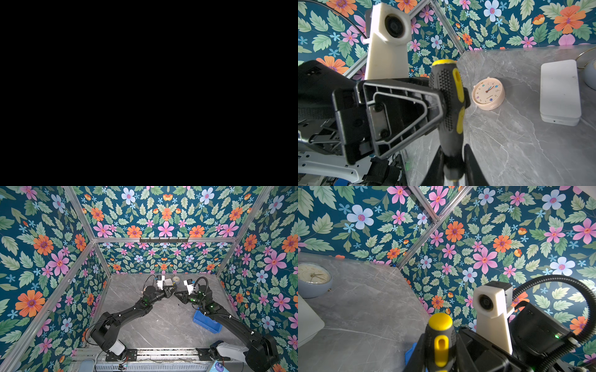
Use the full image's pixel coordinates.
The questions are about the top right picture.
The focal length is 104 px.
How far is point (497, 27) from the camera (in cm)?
51.6
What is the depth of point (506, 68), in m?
0.470
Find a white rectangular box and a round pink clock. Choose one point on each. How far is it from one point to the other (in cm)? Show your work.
White rectangular box: pixel (560, 91), depth ≈ 24.7 cm
Round pink clock: pixel (488, 94), depth ≈ 40.6 cm
Gap in the image plane ≈ 12.0 cm
Depth gap = 40.6 − 24.7 = 15.9 cm
Straight-line distance = √(gap in the image plane² + depth gap²) = √(12.0² + 15.9²) = 19.9 cm
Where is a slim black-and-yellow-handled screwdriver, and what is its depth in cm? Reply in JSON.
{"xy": [447, 77], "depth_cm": 6.8}
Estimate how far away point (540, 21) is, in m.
0.387
